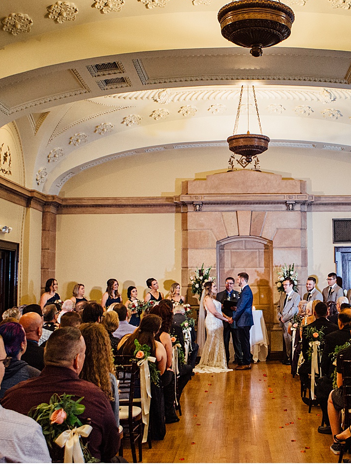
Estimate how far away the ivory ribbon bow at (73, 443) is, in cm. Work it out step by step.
Endpoints: (91, 425), (63, 462)
True size ≈ 19.0 cm
Size in the image = √((91 - 63)² + (462 - 425)²) = 46 px
Focal length ≈ 670 px
Distance = focal length · true size / size in the image = 670 · 19.0 / 46 = 276.7 cm
